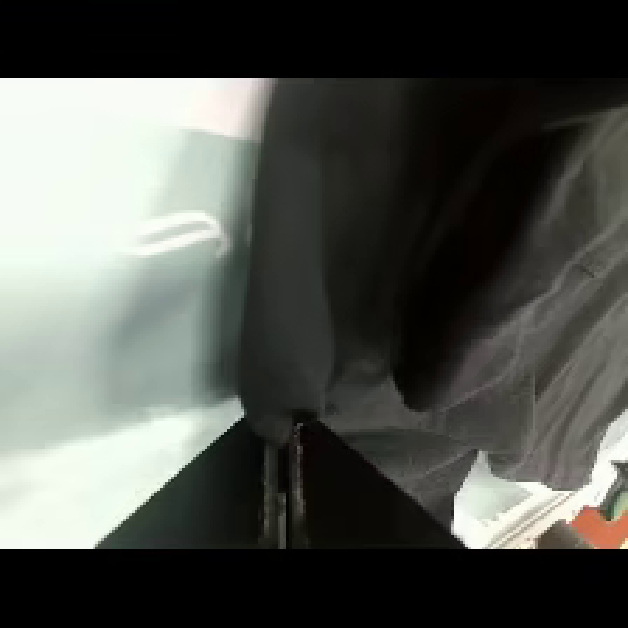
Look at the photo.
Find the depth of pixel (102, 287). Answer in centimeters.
Looks like 12.1 centimeters.
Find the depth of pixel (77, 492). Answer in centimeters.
Looks like 15.2 centimeters.
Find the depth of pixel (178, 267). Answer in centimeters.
Looks like 13.0 centimeters.
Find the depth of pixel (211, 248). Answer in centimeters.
Looks like 13.3 centimeters.
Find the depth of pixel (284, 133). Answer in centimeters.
Looks like 12.1 centimeters.
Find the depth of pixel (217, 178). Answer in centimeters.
Looks like 12.3 centimeters.
